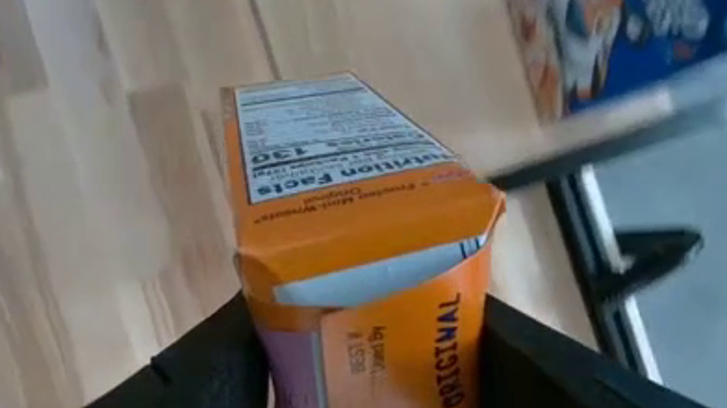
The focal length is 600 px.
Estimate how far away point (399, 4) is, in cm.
28.7
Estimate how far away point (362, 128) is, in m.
0.111
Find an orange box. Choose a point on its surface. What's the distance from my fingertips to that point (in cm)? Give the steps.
Where the fingertips would meet: at (367, 308), depth ≈ 10.9 cm
Orange box: at (366, 214), depth ≈ 8.1 cm
Forward = object depth - fingertip depth = 8.1 - 10.9 = -2.8 cm
Right of the fingertips ≈ -0.3 cm
Down from the fingertips ≈ -1.7 cm
Distance = sqrt(forward^2 + right^2 + down^2) = sqrt((-2.8)^2 + (-0.3)^2 + (-1.7)^2) = 3.3 cm
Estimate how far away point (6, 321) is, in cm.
37.6
